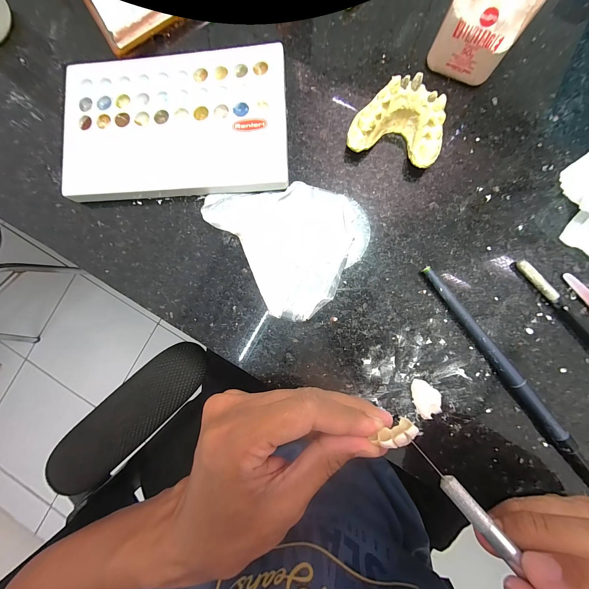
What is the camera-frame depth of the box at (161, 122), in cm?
17.1
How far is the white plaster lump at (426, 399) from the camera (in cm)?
15.4
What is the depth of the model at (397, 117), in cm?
15.3
